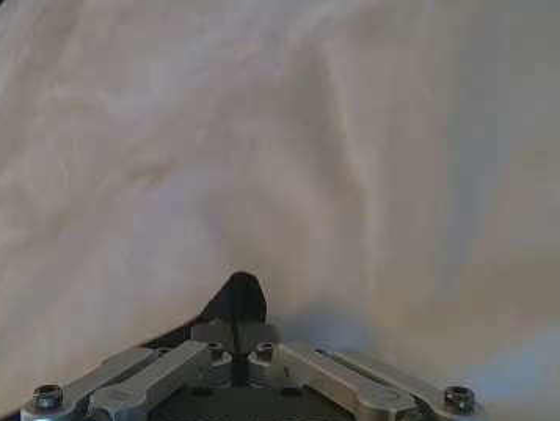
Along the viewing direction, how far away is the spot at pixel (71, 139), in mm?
484 mm

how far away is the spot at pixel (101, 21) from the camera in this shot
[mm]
649 mm

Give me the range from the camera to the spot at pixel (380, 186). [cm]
23.3 cm

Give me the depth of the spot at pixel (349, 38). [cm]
32.5 cm

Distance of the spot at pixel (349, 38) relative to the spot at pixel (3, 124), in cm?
43.3 cm

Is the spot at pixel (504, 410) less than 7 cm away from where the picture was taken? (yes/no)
No

